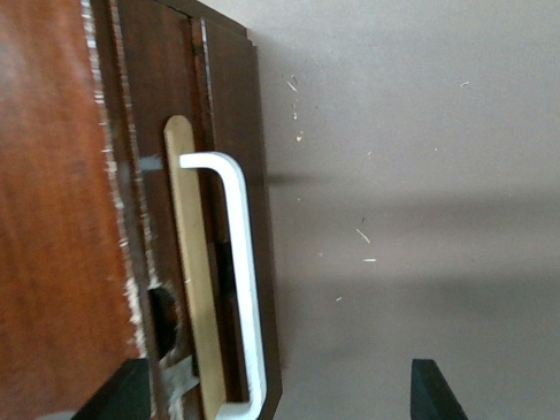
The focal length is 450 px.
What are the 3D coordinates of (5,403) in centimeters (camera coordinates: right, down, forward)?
(-14.0, 9.9, 23.8)

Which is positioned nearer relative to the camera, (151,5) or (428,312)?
(151,5)

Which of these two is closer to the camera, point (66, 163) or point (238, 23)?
point (66, 163)

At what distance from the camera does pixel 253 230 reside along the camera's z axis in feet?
1.17

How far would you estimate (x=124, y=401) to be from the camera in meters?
0.14

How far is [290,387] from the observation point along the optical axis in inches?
17.32

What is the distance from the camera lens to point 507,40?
327mm

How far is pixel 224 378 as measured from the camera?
28.7cm

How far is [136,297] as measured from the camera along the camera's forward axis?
0.675 ft

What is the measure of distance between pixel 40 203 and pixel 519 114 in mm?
331

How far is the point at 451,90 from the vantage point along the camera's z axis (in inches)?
13.58

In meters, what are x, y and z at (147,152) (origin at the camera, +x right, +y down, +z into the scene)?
(-0.062, -0.027, 0.214)

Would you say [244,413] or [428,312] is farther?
[428,312]

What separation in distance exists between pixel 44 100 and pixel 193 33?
107 mm

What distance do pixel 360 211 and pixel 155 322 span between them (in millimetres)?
216

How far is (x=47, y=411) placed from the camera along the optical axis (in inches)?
9.14

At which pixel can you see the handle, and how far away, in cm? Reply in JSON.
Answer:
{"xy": [240, 299], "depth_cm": 24.9}

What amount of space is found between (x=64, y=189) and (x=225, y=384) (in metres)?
0.16
